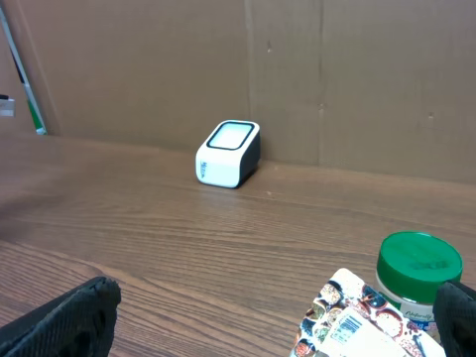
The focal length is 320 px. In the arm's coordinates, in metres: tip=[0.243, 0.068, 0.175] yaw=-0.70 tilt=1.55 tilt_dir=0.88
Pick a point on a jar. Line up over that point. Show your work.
Jar: pixel (420, 263)
Where the gripper would land: below the picture
Error right in the picture ~ 0.109 m
Error up in the picture ~ 0.136 m
Picture right, in the arm's axes = (cos(yaw), sin(yaw)) = (cos(-0.70), sin(-0.70)) = (0.765, -0.644)
Picture up, in the arm's axes = (-sin(yaw), cos(yaw)) = (0.644, 0.765)
Move = error right * picture right + error up * picture up = 0.109 * (0.765, -0.644) + 0.136 * (0.644, 0.765) = (0.171, 0.034) m
Goal = tip + move = (0.243, 0.068) + (0.171, 0.034) = (0.414, 0.102) m
Length of the move = sqrt(0.171**2 + 0.034**2) = 0.174 m
Lined up before the move (within 0.02 m)? 0.174 >= 0.02, so no
